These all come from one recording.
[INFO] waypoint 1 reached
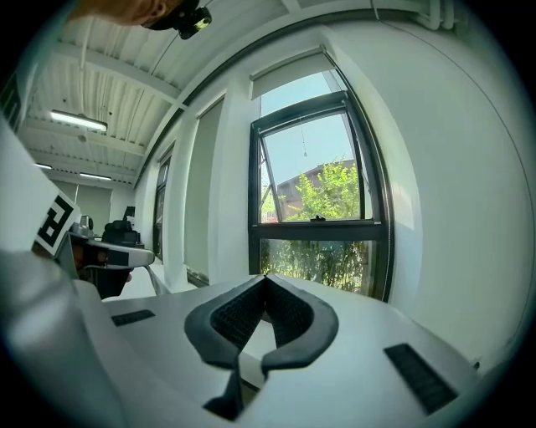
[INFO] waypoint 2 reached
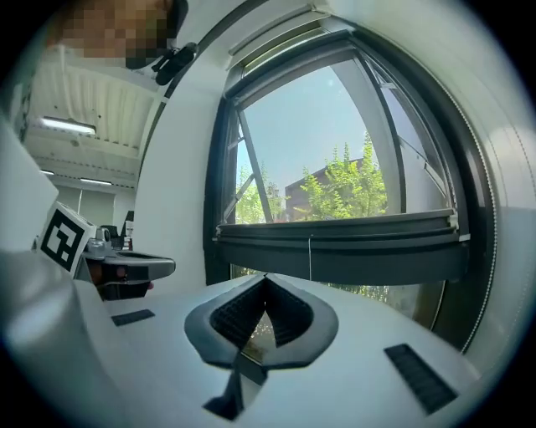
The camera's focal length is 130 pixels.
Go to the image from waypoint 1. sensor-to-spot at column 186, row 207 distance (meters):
1.196
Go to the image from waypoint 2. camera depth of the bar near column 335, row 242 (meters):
0.226
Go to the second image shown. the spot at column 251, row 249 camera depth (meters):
0.350
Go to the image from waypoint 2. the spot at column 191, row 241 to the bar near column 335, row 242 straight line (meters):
0.441
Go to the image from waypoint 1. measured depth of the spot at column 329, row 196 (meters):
0.754
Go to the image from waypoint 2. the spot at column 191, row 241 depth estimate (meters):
0.409
